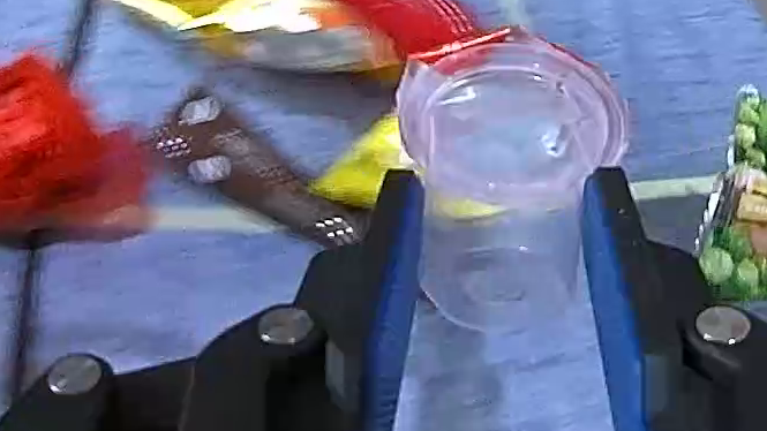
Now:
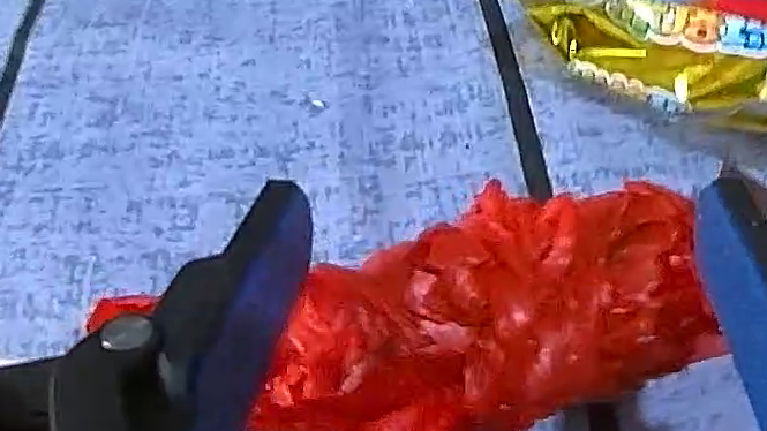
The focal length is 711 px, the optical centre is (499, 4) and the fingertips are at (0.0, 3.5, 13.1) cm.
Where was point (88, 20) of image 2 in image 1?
out of view
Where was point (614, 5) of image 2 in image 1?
out of view
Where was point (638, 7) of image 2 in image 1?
out of view
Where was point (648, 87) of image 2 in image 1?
[163, 15]
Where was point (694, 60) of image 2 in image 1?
out of view
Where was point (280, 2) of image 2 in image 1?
out of view
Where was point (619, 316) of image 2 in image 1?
out of view
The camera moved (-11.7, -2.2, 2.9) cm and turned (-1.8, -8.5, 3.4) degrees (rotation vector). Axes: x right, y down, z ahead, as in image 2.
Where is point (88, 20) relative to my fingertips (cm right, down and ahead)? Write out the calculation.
Same point in image 1: out of view, so can't triangulate
Depth by eye ~ 21.1 cm
Right of the camera ~ -13.9 cm
Down from the camera ~ 0.5 cm
From the fingertips = (right, down, depth) - fingertips = (-13.9, 0.5, 21.1) - (0.0, 3.5, 13.1) = (-13.9, -3.0, 8.0) cm
Between the fingers? no
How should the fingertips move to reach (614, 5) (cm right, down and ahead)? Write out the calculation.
Same point in image 1: out of view, so can't triangulate
Depth by eye ~ 21.3 cm
Right of the camera = (x - centre x) * depth / focal length = (614 - 499) * 21.3 / 711 = 3.4 cm
Down from the camera = (y - centre y) * depth / focal length = (5 - 4) * 21.3 / 711 = 0.0 cm
From the fingertips = (right, down, depth) - fingertips = (3.4, 0.0, 21.3) - (0.0, 3.5, 13.1) = (3.4, -3.5, 8.2) cm
Between the fingers? no
